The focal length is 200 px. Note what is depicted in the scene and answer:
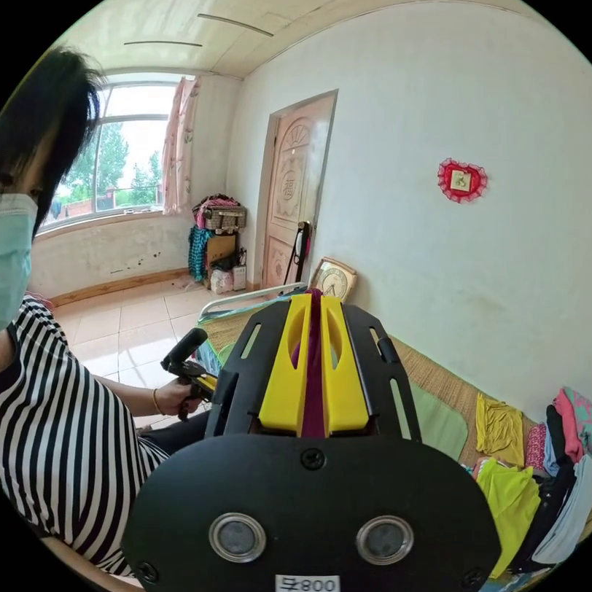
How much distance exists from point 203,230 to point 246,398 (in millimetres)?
2886

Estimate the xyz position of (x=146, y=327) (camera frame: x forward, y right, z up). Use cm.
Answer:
(216.2, -186.7, -37.3)

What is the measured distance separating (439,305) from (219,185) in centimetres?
325.2

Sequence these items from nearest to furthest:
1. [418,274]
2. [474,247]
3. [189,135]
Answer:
[474,247]
[418,274]
[189,135]

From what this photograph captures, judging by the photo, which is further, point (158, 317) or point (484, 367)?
point (158, 317)

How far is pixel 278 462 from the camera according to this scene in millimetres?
43

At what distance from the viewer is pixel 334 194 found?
154.1 centimetres

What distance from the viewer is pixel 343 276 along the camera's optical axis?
5.020ft

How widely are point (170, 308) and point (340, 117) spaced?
9.494 ft

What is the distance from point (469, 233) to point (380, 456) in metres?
1.315

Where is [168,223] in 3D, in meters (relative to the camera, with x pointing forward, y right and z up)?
(2.673, -1.925, 1.084)

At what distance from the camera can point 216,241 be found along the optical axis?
2.603 metres

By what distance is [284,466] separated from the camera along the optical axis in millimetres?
42

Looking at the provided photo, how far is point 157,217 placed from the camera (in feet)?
8.324

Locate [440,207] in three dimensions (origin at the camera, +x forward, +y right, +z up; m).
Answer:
(0.960, 0.845, 0.537)

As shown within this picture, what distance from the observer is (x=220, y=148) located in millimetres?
2542

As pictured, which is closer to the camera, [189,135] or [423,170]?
[423,170]

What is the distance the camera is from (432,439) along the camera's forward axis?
2.182 feet

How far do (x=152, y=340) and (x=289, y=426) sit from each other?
2.596m

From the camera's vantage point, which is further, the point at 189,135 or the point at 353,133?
the point at 189,135

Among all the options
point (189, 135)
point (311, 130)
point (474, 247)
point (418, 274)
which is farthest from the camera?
point (189, 135)

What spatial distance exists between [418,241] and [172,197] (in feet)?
9.943

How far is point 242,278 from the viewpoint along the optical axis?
2.913 m
